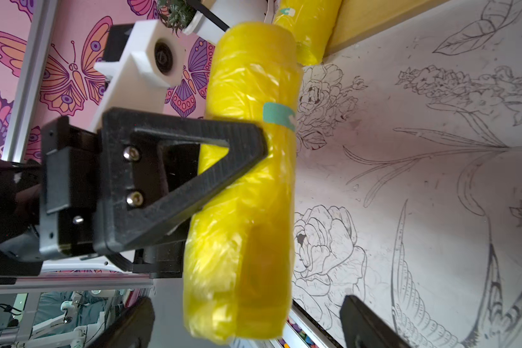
Q1. Is the gripper lined up with the outermost yellow roll near (x=239, y=249) to within 1.3 centimetres? Yes or no?
A1. No

Q2. Is the gripper lined up with the teal label near (x=277, y=114) to within 3 centimetres? Yes or no?
A2. No

Q3. How much more forward travel do the fingers need to be level with the teal label near (x=277, y=114)? Answer in centimetres.
A3. 4.2

